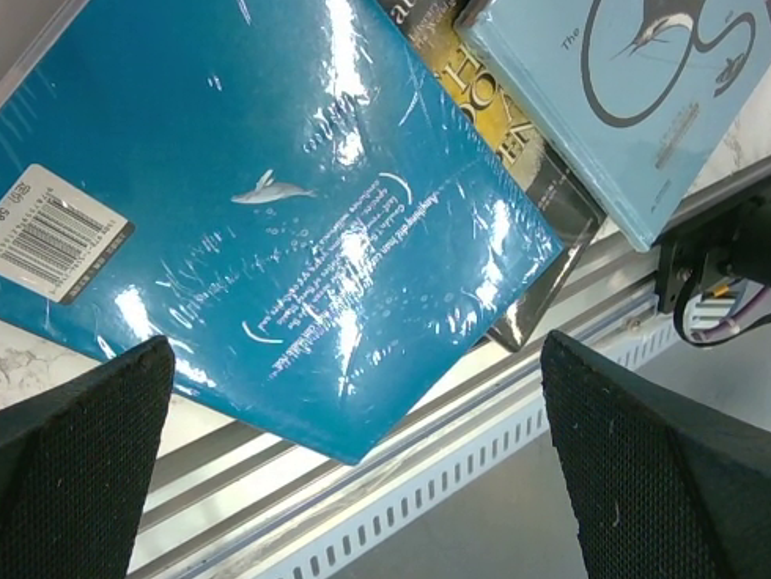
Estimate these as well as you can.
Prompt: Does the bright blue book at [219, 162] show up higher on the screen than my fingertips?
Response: Yes

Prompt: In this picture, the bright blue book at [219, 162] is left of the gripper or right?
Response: Left

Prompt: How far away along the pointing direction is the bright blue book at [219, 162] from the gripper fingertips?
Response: 2.6 inches

